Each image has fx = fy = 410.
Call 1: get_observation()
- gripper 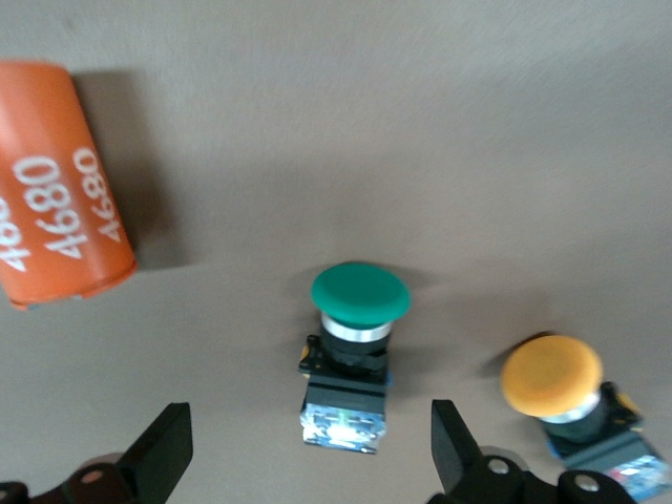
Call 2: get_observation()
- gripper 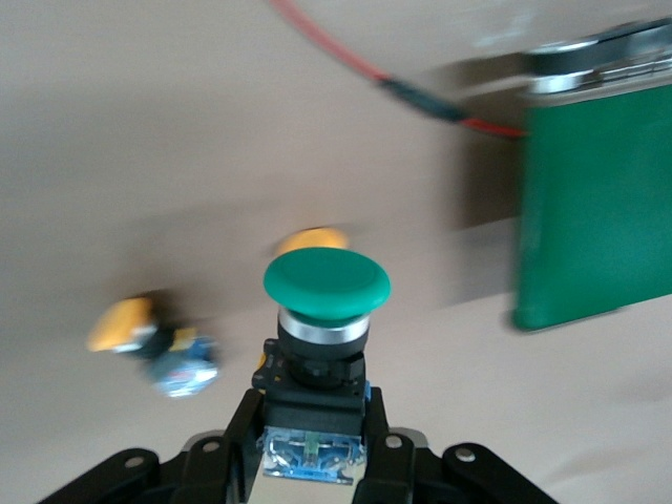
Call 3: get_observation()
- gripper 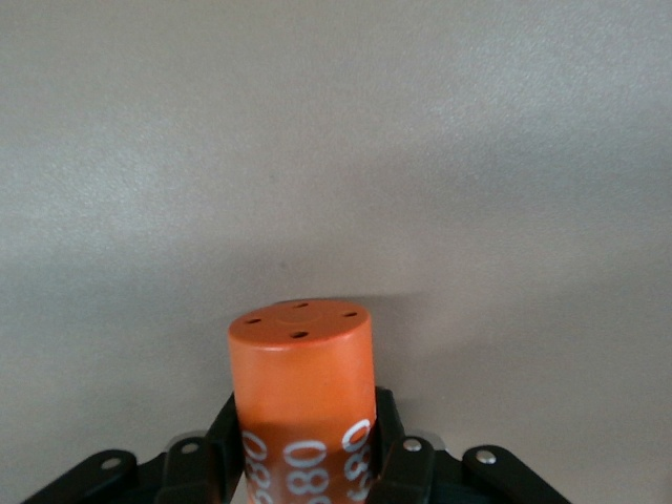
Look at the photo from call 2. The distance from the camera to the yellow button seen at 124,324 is two hundred fifty-nine millimetres.
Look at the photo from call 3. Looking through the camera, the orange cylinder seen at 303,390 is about one hundred fourteen millimetres away.
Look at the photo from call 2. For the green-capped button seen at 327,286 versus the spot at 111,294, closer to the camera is the green-capped button seen at 327,286.
